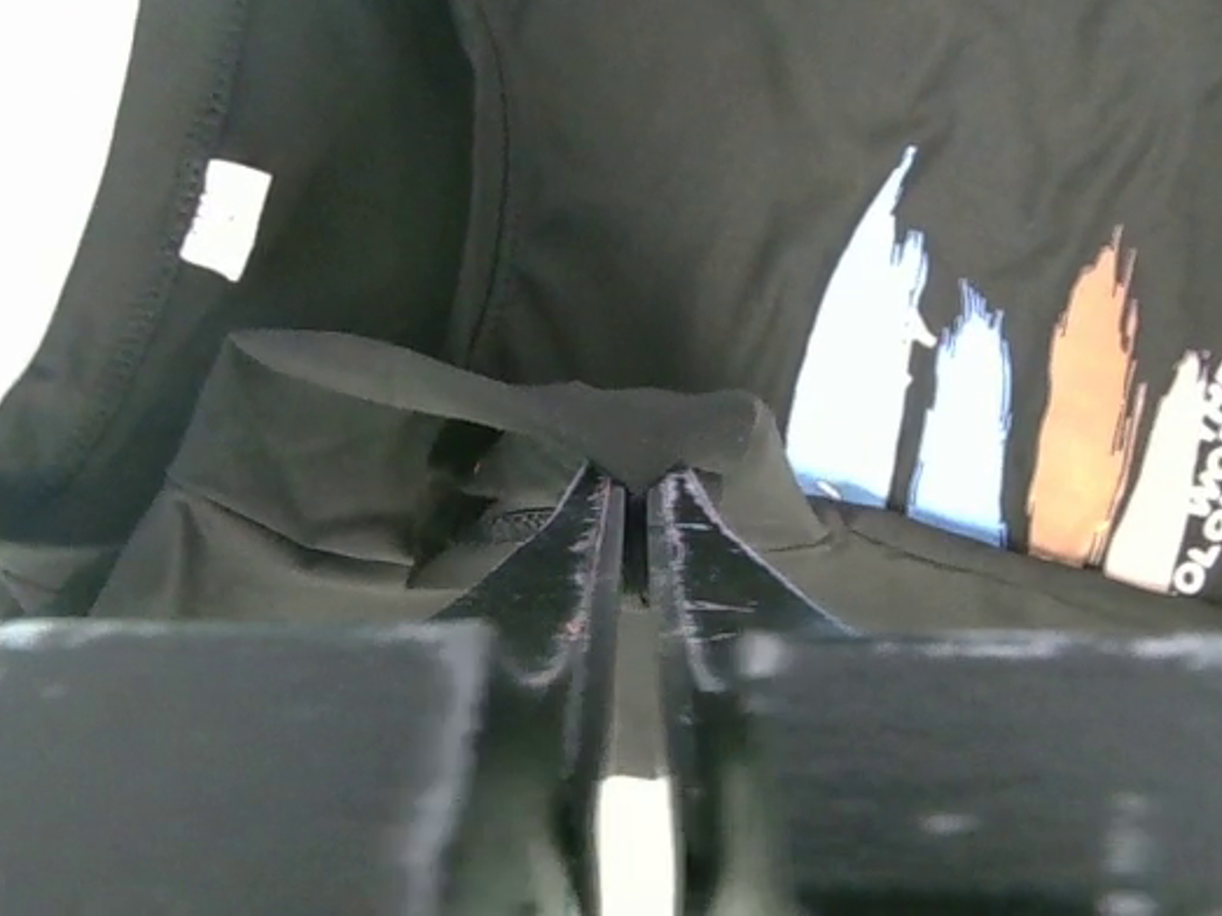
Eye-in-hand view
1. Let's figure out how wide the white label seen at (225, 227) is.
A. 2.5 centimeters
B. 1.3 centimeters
B
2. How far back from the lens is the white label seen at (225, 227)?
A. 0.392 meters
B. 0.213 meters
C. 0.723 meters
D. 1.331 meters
B
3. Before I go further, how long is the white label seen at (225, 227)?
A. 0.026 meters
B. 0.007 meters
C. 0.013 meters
A
